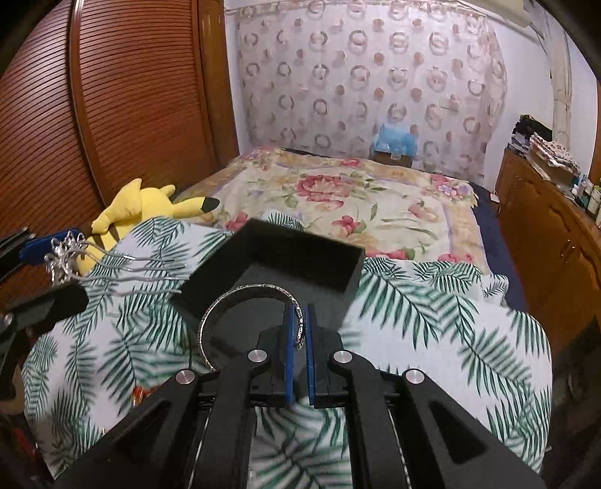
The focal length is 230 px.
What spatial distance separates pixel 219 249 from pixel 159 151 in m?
0.993

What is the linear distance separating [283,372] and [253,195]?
0.986 metres

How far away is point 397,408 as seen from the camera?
6.3cm

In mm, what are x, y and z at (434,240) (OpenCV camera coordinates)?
(469, -45, 706)

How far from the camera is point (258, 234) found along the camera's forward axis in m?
0.248

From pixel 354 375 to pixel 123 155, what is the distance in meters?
1.073

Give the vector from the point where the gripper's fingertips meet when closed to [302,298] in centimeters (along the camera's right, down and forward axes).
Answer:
(0.2, 0.9, 10.3)

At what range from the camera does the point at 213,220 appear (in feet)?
2.677

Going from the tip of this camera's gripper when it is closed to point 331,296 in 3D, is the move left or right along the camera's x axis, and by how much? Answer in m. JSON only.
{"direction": "right", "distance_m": 0.032}

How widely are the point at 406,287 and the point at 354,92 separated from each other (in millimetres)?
1845

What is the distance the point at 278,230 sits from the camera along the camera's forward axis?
0.762 ft

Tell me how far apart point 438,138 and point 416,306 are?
183.8 centimetres

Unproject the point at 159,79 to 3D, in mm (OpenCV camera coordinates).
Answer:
(-646, -803, 683)

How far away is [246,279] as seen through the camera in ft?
0.835

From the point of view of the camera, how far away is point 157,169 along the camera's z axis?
2.926ft

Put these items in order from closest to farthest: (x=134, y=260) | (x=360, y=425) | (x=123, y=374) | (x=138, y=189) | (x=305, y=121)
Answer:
(x=360, y=425) → (x=123, y=374) → (x=134, y=260) → (x=138, y=189) → (x=305, y=121)

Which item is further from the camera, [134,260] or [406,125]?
[406,125]

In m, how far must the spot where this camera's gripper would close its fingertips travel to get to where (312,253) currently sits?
0.105

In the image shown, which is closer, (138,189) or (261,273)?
(261,273)

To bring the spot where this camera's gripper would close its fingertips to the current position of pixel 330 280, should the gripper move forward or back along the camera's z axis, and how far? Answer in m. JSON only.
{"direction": "forward", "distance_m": 0.101}

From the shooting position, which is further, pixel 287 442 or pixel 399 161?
pixel 399 161

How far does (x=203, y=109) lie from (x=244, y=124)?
3.597ft

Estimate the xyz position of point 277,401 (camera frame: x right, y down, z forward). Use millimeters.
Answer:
(-7, 49, 66)

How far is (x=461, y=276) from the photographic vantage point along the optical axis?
47.0cm

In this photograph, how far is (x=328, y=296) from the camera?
0.760ft

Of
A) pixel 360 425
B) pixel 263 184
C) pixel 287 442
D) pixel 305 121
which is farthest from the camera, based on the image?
pixel 305 121

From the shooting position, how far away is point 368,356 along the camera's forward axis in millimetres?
182
